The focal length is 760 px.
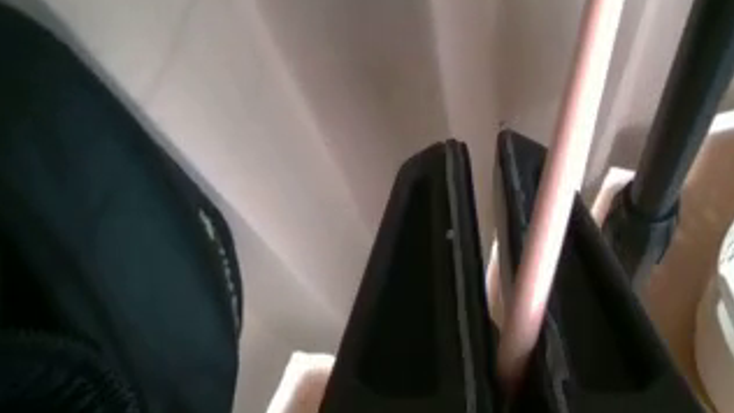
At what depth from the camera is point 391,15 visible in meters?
0.58

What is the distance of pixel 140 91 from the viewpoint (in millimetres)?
526

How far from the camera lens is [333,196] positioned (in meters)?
0.79

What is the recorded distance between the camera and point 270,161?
2.208 feet

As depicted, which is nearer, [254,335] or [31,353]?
[31,353]

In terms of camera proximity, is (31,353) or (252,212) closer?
(31,353)

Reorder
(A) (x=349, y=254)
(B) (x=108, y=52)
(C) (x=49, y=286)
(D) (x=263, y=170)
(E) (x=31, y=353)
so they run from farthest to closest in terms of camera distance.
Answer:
1. (A) (x=349, y=254)
2. (D) (x=263, y=170)
3. (B) (x=108, y=52)
4. (C) (x=49, y=286)
5. (E) (x=31, y=353)

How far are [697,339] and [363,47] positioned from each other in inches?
26.38

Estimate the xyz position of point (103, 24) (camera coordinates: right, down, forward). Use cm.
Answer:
(-15.9, -11.1, 46.9)

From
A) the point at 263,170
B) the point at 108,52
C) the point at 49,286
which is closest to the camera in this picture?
the point at 49,286

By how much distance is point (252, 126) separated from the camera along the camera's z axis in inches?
24.58

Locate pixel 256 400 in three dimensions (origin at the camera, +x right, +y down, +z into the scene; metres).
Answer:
(-0.158, 0.280, 1.109)

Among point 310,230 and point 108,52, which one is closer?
point 108,52

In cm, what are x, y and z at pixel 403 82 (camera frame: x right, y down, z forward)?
(3.2, -10.8, 65.6)

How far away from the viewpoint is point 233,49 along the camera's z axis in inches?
21.81

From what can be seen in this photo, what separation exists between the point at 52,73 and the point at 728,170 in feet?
3.67

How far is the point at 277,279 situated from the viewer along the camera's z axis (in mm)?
866

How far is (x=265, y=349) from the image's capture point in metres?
1.04

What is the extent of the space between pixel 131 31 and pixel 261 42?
10.6cm

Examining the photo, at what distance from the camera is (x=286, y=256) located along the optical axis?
0.82 metres

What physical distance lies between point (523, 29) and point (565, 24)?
0.04 m

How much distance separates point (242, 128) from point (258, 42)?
0.08 m

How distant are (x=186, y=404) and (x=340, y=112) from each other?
1.196ft
